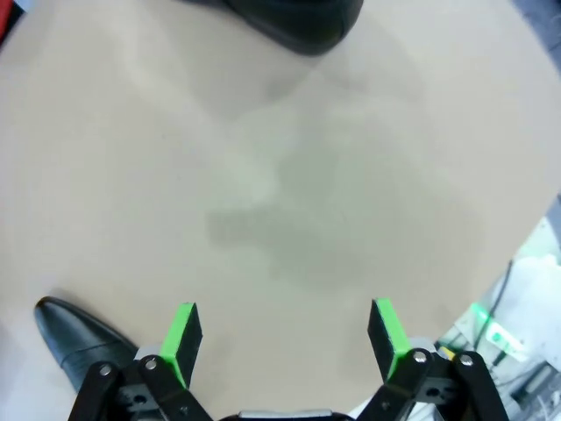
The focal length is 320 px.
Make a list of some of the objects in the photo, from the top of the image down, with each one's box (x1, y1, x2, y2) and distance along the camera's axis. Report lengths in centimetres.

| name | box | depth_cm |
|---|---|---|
| black leather shoe | [223, 0, 363, 55] | 19.1 |
| black leather shoe | [34, 296, 138, 391] | 25.5 |

